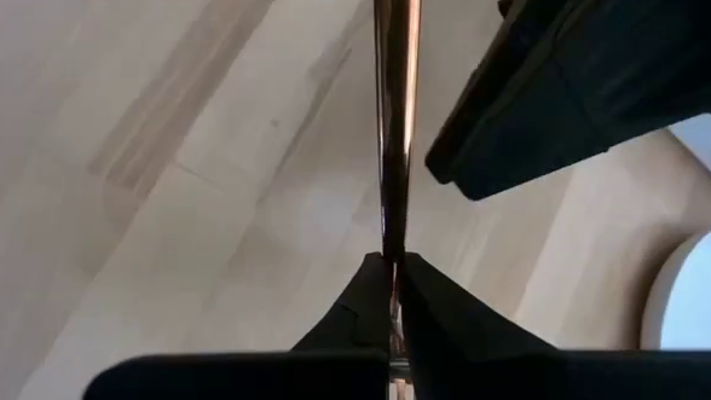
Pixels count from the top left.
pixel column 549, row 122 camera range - 92 mm
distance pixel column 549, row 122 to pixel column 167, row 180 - 157 mm
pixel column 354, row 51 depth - 215 mm
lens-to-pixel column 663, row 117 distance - 87 mm
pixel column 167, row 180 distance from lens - 177 mm
